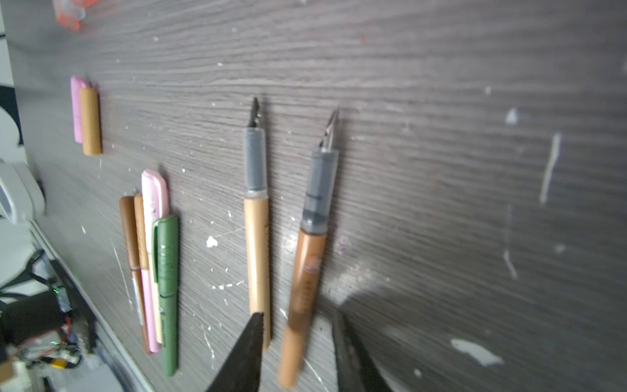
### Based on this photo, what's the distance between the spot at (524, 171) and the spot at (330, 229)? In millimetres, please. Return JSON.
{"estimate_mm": 62}

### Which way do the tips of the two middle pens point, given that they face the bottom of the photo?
They actually point toward the top.

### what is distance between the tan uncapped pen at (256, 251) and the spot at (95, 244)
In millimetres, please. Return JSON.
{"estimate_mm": 290}

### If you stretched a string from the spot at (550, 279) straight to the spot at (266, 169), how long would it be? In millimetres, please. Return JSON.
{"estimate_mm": 102}

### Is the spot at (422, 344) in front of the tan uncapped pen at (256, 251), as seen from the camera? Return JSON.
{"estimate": true}

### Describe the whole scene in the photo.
A dark grey wood-grain surface with scuffs and pale marks holds several slim pens and pen-like items. Two uncapped ones with pointed tips lie near the middle, above dark gripper fingers at the bottom edge, while a group including green and pink items lies to the left. More small objects sit near the upper left, and blurry clutter is visible beyond the edge of the surface.

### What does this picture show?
It shows a robot or hand-held gripper's dark fingers near uncapped pens on a scuffed grey wood-grain surface, with other colourful pen-like items to the left.

